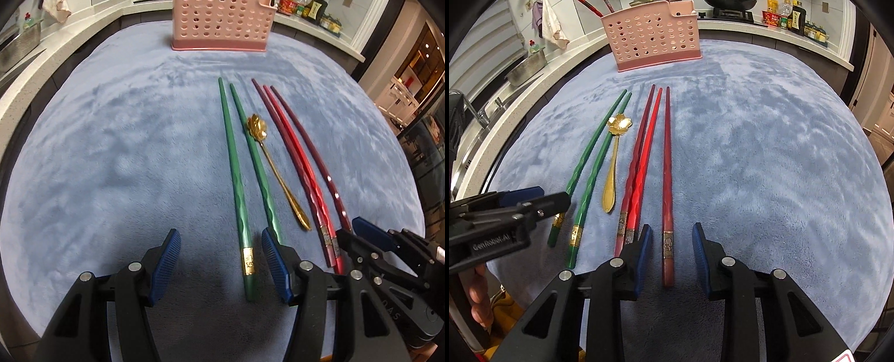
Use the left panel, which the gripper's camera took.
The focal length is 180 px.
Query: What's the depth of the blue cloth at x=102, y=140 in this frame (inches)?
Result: 5.4 in
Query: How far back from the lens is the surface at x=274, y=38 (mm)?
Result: 353 mm
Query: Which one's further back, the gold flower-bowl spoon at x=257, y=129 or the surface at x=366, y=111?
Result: The surface at x=366, y=111
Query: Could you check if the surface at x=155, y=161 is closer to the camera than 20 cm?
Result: Yes
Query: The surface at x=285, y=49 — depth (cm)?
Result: 31.5 cm
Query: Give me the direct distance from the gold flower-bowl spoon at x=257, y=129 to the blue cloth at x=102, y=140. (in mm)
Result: 149 mm
